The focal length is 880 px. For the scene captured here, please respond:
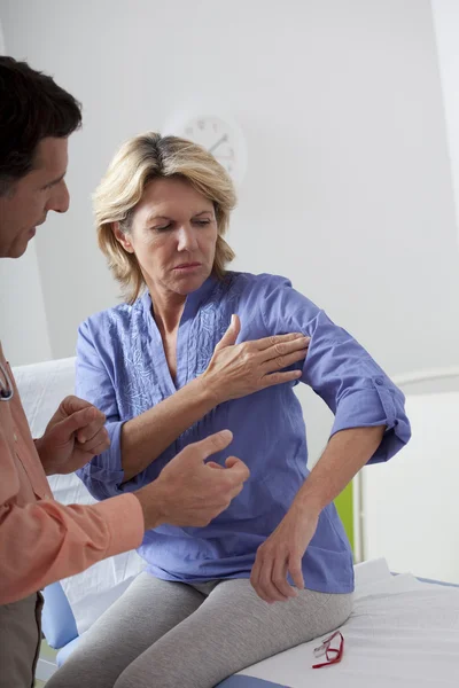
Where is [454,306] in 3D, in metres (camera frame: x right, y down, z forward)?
(0.89, -0.15, 3.45)

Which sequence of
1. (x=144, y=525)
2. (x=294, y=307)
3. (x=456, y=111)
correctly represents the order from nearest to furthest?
(x=144, y=525) → (x=294, y=307) → (x=456, y=111)

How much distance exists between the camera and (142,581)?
5.58 ft

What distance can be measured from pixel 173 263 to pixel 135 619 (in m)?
0.66

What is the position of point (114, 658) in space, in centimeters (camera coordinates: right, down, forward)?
(-20, 53, 149)

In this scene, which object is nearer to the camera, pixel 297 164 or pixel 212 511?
pixel 212 511

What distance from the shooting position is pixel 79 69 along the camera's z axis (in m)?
3.55

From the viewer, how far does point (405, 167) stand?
343 centimetres

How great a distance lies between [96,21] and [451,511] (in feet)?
7.96

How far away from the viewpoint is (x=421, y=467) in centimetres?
230

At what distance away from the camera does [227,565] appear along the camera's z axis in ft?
5.21

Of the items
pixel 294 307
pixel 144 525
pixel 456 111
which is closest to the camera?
pixel 144 525

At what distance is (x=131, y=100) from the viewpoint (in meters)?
3.56

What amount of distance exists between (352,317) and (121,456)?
2.06 m

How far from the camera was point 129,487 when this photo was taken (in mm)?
1702

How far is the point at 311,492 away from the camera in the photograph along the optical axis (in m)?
1.38

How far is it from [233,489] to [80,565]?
10.2 inches

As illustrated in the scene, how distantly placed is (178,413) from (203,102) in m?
2.21

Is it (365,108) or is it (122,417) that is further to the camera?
(365,108)

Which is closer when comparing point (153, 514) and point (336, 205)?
point (153, 514)

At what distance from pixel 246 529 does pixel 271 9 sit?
248 cm

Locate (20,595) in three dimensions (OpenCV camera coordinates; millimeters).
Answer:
(-265, 319, 1109)

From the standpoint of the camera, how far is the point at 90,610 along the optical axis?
2.01 metres
